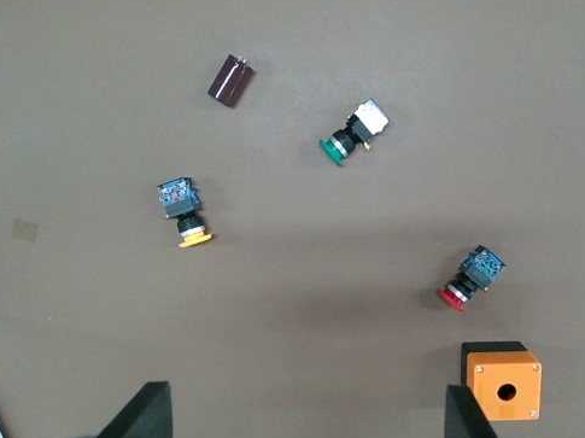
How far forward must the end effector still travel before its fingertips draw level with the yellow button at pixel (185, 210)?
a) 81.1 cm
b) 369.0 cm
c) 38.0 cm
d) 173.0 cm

c

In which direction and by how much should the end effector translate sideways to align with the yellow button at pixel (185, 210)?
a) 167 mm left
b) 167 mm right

a

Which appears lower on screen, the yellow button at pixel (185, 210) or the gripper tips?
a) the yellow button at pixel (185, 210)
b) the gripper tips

b

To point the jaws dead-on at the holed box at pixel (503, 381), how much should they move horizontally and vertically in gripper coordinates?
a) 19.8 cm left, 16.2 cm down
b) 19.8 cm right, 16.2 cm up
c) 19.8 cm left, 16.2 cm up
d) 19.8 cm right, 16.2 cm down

d

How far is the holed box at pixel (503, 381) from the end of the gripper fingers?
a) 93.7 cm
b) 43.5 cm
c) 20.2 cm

b

